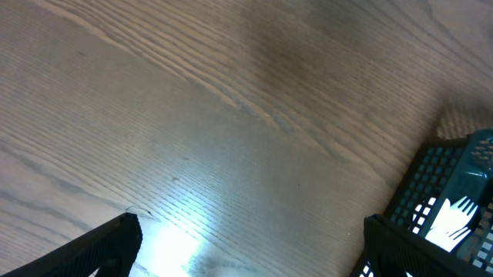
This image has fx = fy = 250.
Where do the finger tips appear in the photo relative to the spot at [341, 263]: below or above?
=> Above
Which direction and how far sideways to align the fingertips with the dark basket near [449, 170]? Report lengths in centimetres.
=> Right 22 cm
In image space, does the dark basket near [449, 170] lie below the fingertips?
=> No
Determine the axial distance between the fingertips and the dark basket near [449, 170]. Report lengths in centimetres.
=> 15 cm
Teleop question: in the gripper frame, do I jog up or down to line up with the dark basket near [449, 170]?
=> Down
